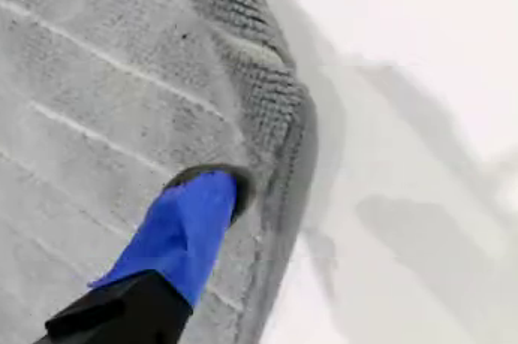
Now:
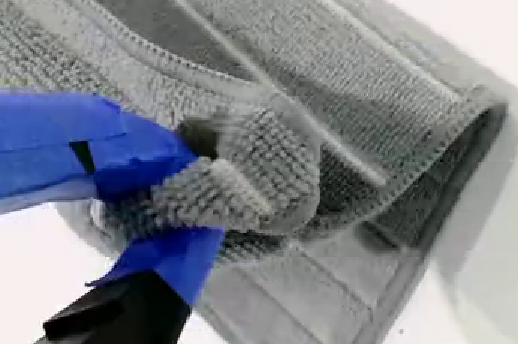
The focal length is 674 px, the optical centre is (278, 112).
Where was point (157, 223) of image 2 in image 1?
moved
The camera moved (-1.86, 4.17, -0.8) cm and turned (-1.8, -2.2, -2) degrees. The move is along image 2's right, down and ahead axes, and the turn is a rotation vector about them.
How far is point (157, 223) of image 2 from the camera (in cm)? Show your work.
In image 1: it moved, so can't triangulate
Depth by eye: about 12.2 cm
